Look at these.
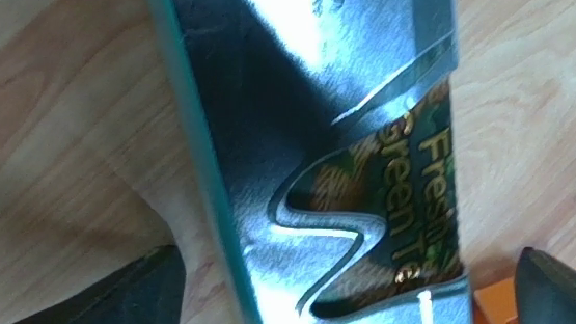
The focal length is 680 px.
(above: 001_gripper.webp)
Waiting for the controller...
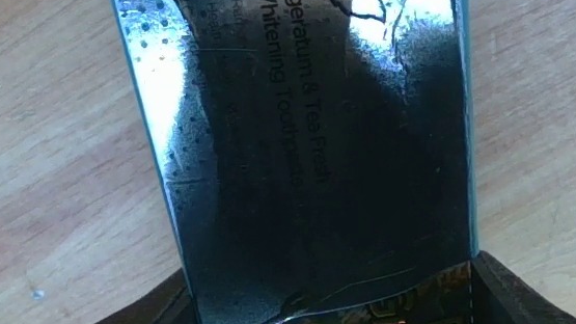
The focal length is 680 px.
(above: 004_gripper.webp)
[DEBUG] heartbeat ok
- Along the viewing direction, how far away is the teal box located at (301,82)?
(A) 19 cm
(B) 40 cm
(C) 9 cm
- (C) 9 cm
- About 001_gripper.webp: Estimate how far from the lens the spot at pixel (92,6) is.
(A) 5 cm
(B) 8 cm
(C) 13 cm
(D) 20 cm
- (C) 13 cm
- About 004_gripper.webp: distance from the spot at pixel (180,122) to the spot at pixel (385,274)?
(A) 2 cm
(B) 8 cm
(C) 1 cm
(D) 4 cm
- (D) 4 cm
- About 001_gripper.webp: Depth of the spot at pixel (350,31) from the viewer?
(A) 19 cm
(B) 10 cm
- (B) 10 cm
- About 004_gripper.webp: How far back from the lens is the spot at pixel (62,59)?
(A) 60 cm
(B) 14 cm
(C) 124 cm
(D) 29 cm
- (B) 14 cm
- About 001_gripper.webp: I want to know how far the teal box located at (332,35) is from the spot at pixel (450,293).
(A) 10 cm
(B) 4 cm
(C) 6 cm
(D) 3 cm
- (C) 6 cm
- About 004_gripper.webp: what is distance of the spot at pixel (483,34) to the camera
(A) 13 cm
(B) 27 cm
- (A) 13 cm
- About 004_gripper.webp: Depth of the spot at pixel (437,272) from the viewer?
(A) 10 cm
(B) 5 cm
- (A) 10 cm
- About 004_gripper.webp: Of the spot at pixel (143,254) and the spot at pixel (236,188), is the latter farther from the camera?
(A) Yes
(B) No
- (B) No
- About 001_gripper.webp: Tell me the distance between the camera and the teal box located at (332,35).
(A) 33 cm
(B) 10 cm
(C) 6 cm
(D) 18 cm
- (B) 10 cm
